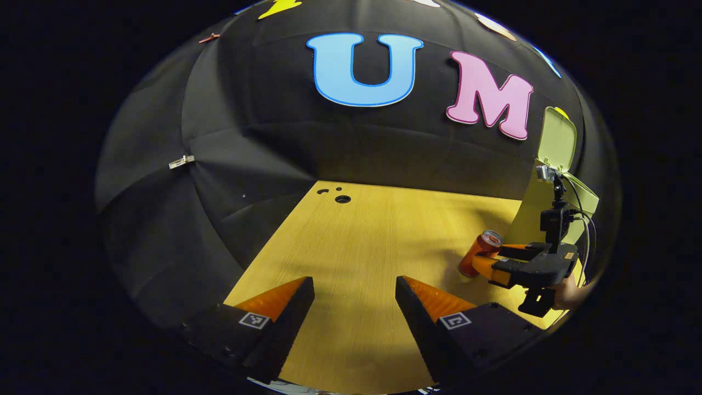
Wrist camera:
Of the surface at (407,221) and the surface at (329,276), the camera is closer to the surface at (329,276).
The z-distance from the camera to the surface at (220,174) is 19.6 in.
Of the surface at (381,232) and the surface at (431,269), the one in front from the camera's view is the surface at (431,269).
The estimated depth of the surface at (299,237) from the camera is 17.1 in.
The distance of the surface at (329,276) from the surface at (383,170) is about 17.1 in.
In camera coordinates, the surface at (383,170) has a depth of 23.8 in.
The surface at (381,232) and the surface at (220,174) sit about 23.4 in from each other.
